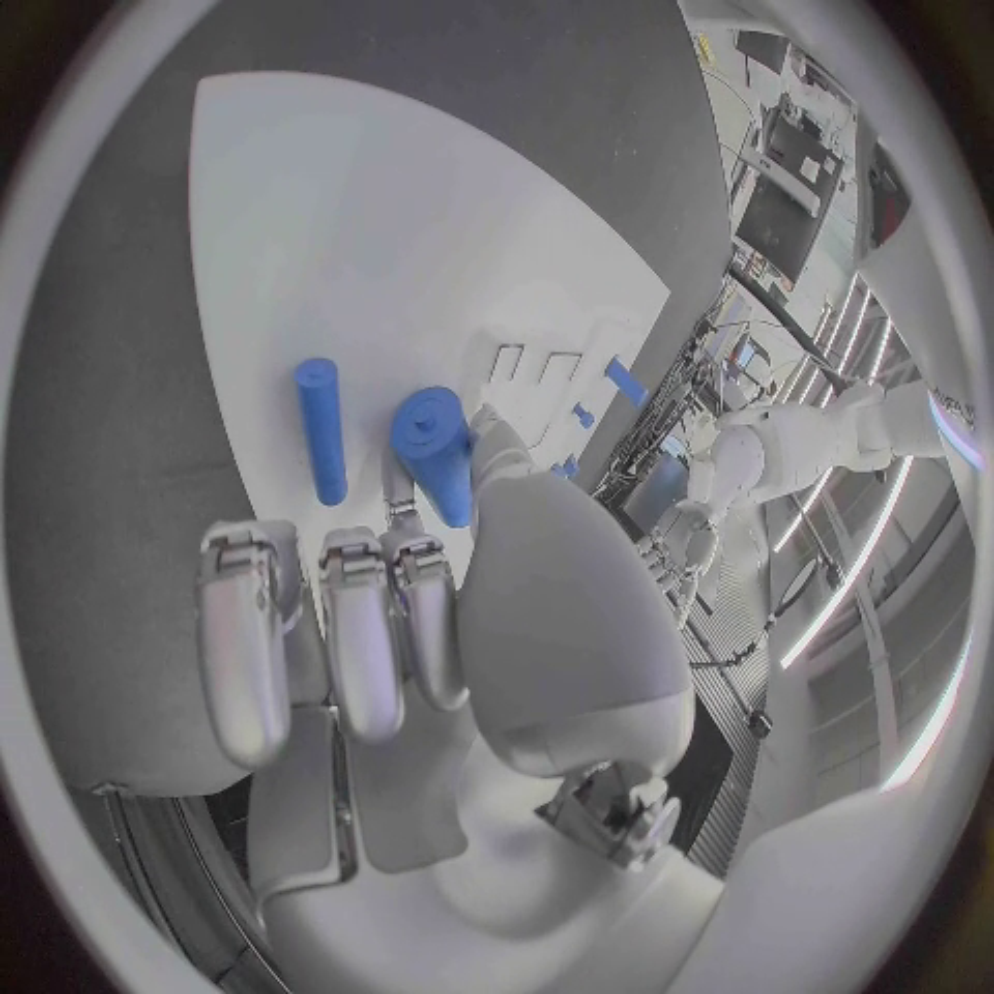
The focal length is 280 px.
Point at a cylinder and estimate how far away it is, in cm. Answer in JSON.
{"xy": [315, 377], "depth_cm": 7.7}
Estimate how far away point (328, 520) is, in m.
0.13
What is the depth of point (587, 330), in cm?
18.4
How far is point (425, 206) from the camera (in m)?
0.07
